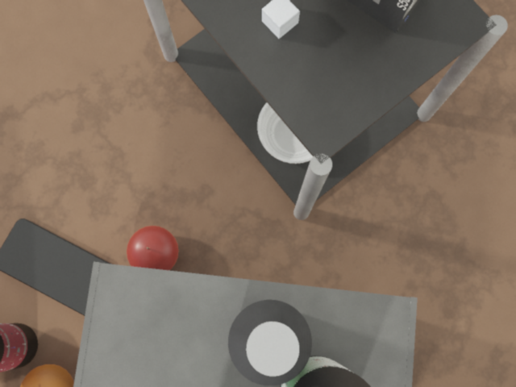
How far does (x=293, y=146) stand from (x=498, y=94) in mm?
311

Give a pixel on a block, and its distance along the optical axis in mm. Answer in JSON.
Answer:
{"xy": [280, 16], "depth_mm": 608}

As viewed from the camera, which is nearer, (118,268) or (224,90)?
(118,268)

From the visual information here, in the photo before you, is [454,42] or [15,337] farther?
[15,337]

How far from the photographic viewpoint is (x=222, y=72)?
92.1 cm

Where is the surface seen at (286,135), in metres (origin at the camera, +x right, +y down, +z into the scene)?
(0.041, -0.083, 0.899)

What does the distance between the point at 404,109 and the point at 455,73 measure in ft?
0.558

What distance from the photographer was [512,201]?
0.890 meters

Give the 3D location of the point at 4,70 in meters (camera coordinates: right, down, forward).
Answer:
(-0.374, -0.181, 0.929)

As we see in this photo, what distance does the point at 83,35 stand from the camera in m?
0.940

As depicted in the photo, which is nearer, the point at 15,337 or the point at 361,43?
the point at 361,43

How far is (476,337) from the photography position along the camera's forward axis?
855mm

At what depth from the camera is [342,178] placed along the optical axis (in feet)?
2.922

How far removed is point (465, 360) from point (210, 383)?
1.395 feet

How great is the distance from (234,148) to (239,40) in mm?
290

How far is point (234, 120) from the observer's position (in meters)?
0.907

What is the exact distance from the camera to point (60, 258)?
868mm

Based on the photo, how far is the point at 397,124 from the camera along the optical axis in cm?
90.6
